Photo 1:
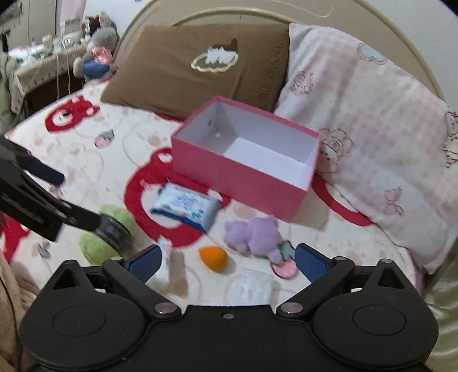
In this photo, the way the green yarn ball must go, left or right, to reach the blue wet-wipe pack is right.
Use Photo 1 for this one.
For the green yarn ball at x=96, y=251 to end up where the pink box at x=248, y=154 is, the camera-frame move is 0.260 m right, 0.197 m up and 0.262 m forward.
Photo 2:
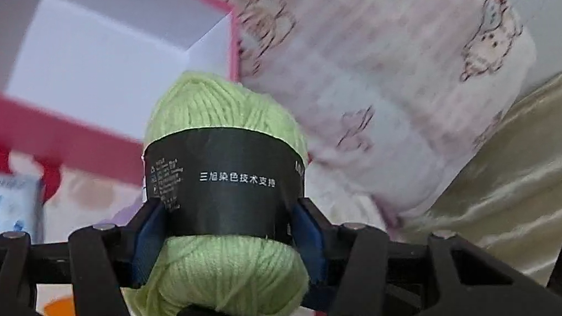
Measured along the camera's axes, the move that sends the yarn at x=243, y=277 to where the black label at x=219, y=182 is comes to 0.008 m left, 0.029 m up and 0.010 m forward.
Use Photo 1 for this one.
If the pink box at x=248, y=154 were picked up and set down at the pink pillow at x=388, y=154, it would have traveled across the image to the right.
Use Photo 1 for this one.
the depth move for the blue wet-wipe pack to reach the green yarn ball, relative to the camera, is closer
